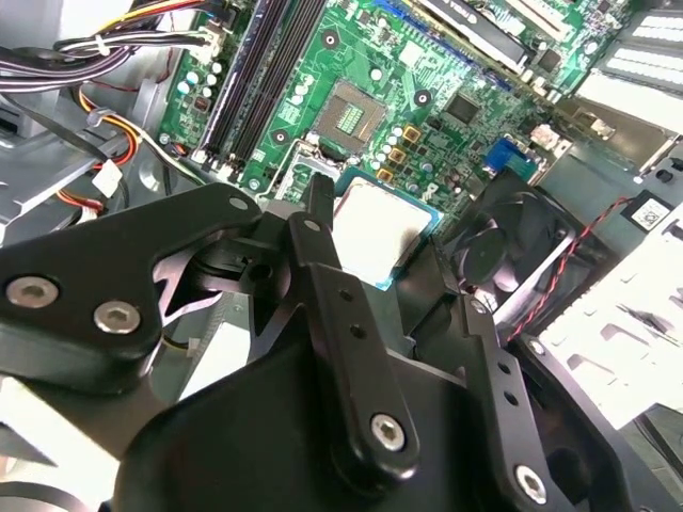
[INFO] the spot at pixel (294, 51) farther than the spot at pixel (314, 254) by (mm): 176
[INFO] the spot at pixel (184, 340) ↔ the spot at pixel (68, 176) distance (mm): 144
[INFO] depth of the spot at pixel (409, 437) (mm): 64
